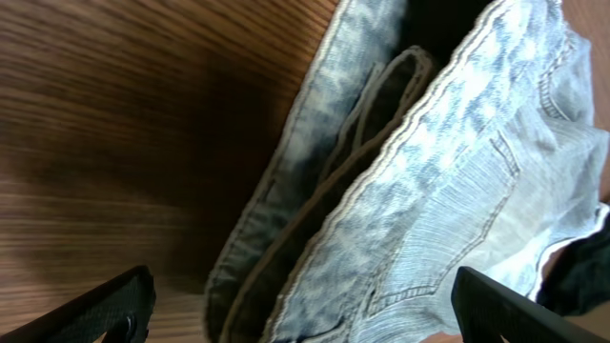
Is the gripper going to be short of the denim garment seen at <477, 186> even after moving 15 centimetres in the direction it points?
No.

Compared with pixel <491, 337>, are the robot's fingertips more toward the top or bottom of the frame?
Top.

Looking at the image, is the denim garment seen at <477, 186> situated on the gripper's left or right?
right

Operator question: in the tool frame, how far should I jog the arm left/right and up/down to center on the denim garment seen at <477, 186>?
Right by 11.3 centimetres / down by 2.5 centimetres.

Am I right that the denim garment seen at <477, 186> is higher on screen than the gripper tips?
Yes.

